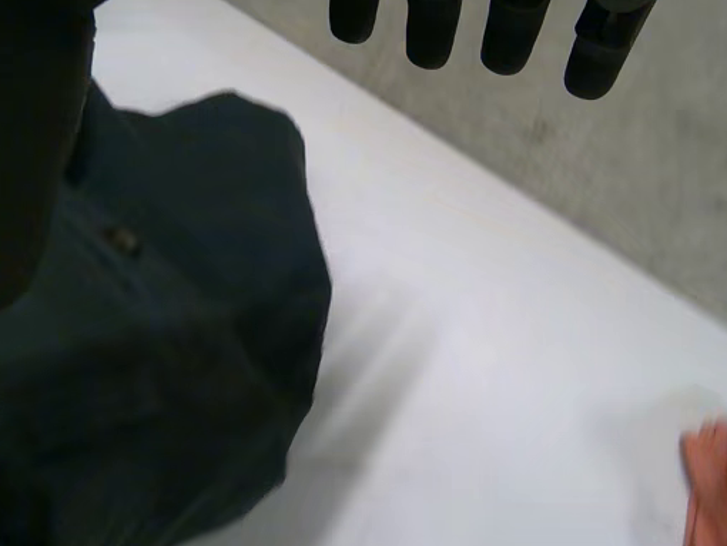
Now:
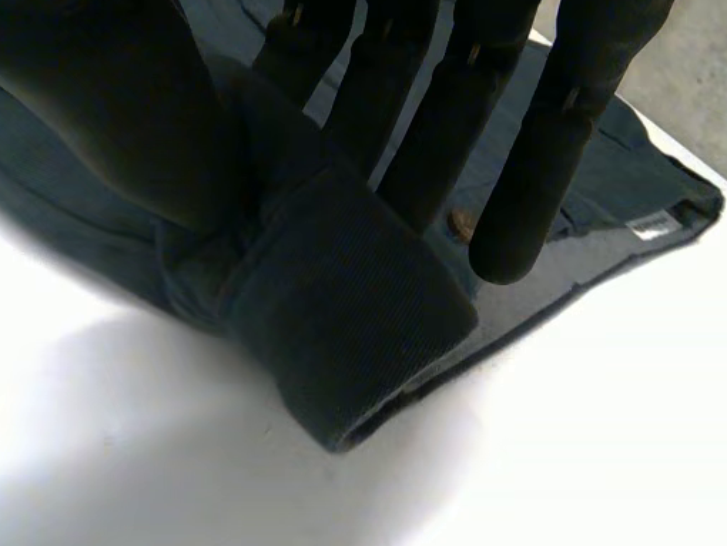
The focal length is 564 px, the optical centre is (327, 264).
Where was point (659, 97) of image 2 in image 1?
[432, 106]
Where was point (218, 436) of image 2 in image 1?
out of view
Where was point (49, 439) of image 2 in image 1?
out of view
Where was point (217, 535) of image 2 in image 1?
out of view
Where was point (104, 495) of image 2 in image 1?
out of view
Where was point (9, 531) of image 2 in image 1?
out of view
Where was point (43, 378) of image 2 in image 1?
out of view
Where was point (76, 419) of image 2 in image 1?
out of view
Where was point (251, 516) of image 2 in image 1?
out of view
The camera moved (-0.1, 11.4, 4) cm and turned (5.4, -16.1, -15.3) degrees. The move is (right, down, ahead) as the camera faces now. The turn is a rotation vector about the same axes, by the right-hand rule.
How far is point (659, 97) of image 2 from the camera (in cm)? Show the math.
Same point in image 1: (432, 106)
Lens distortion: small
Without the rotation = (432, 106) rotated by (-5.4, 16.1, 15.3) degrees = (640, 206)
Shift in y = 206 - 97 = 109 px
Pixels from centre = 206 - 264 = -58 px
Depth = (focal length * move down - pixels from centre * move ahead) / shift = (564 * 11.4 - (-58) * 4) / 109 = (6429.6 - (-232)) / 109 = 6661.6 / 109 = 61.1 cm
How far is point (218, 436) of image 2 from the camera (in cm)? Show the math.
Same point in image 1: out of view, so can't triangulate
Depth: about 20.7 cm
